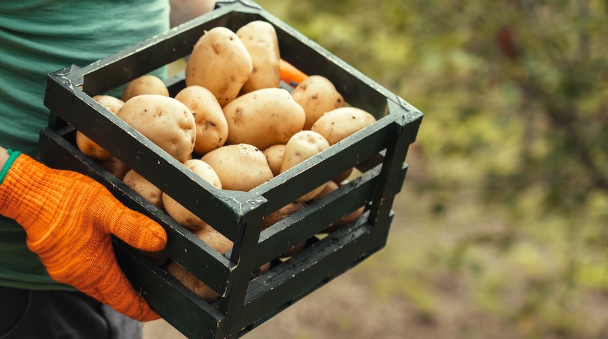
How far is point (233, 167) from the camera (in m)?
1.835
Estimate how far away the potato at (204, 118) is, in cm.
187.8
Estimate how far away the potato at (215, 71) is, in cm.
192.7
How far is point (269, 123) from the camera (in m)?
1.913
